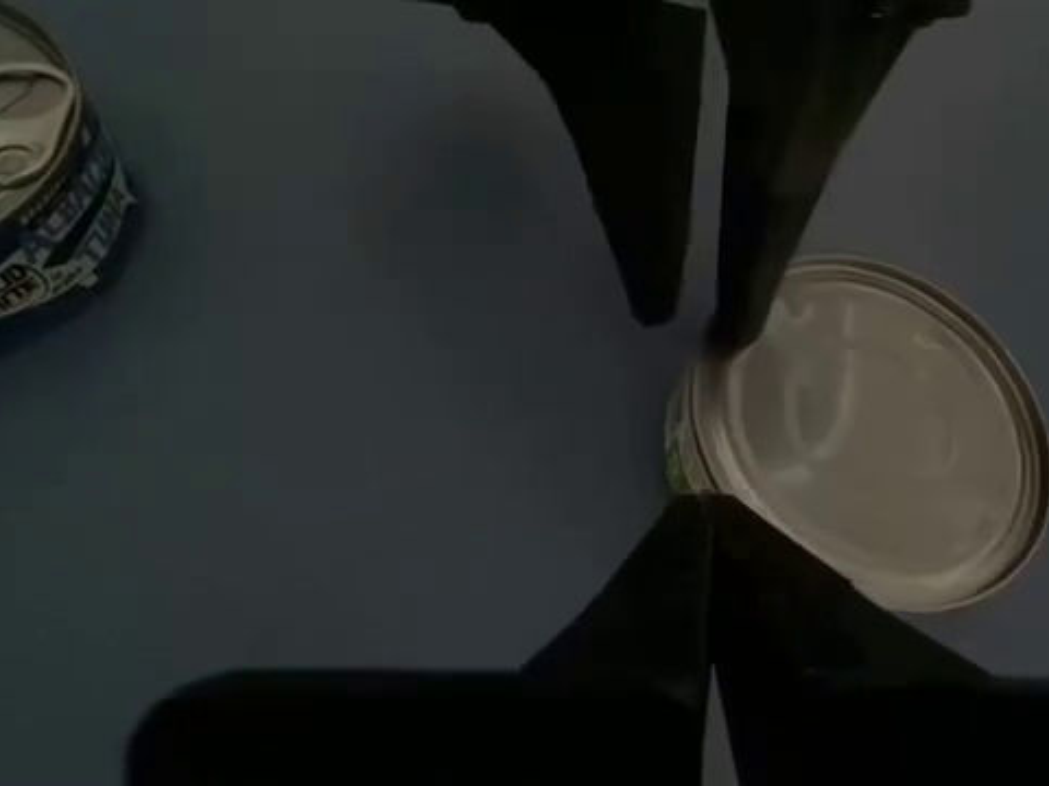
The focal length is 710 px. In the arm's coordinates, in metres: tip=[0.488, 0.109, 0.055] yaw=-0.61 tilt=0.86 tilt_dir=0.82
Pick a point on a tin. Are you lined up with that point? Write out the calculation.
Tin: pixel (868, 429)
Spot straight below the gripper: (636, 600)
Gap right in the image ≈ 0.049 m
Gap up in the image ≈ 0.035 m
Image right, in the arm's axes = (cos(yaw), sin(yaw)) = (cos(-0.61), sin(-0.61)) = (0.820, -0.573)
Image up, in the arm's axes = (-sin(yaw), cos(yaw)) = (0.573, 0.820)
Move = gap right * image right + gap up * image up = 0.049 * (0.820, -0.573) + 0.035 * (0.573, 0.820) = (0.060, 0.001) m
New position = tip + move = (0.488, 0.109) + (0.060, 0.001) = (0.548, 0.110) m
Distance to move = sqrt(0.060^2 + 0.001^2) = 0.060 m
Lined up (within 0.02 m)? 0.060 >= 0.02, so no
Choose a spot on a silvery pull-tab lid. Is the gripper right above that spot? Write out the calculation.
Silvery pull-tab lid: pixel (7, 143)
Spot straight below the gripper: (636, 600)
Gap right in the image ≈ -0.139 m
Gap up in the image ≈ 0.080 m
Image right, in the arm's axes = (cos(yaw), sin(yaw)) = (cos(-0.61), sin(-0.61)) = (0.820, -0.573)
Image up, in the arm's axes = (-sin(yaw), cos(yaw)) = (0.573, 0.820)
Move = gap right * image right + gap up * image up = -0.139 * (0.820, -0.573) + 0.080 * (0.573, 0.820) = (-0.068, 0.145) m
New position = tip + move = (0.488, 0.109) + (-0.068, 0.145) = (0.420, 0.254) m
Distance to move = sqrt((-0.068)^2 + 0.145^2) = 0.160 m
Lined up (within 0.02 m)? 0.160 >= 0.02, so no
